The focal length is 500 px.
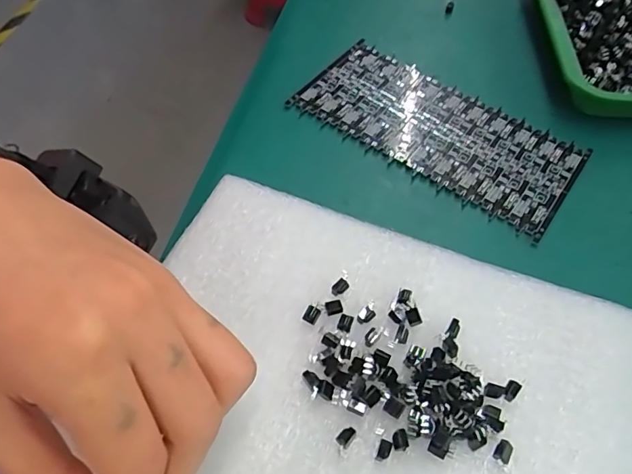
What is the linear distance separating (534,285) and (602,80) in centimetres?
16.8

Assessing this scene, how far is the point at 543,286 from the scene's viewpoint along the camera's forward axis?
0.734ft

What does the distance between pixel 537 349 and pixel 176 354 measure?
148 millimetres

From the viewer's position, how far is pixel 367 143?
0.285 m

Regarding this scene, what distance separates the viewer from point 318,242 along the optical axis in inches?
9.30

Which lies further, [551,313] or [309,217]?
[309,217]

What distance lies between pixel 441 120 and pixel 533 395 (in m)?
0.166

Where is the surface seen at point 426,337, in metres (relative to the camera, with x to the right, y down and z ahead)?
(0.046, 0.042, 0.206)

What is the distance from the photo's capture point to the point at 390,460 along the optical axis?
0.184m

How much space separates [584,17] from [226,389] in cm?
34.0

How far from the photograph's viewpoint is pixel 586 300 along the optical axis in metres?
0.220

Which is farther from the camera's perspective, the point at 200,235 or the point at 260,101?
the point at 260,101

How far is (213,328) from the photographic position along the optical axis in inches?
6.23

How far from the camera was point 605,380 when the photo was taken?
200mm

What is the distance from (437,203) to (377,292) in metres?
0.073

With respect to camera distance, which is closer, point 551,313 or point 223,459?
point 223,459

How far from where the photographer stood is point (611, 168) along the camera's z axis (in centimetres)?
33.5

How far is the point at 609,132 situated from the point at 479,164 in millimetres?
110

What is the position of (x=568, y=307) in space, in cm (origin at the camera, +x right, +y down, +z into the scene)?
(11.3, 3.2, 21.8)

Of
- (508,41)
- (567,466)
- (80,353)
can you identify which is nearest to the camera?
(80,353)

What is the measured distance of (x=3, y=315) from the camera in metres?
0.127

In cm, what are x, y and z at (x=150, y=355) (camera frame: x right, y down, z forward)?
(-4.5, 3.2, 13.8)

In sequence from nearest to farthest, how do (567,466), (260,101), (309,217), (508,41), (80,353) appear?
(80,353)
(567,466)
(309,217)
(260,101)
(508,41)
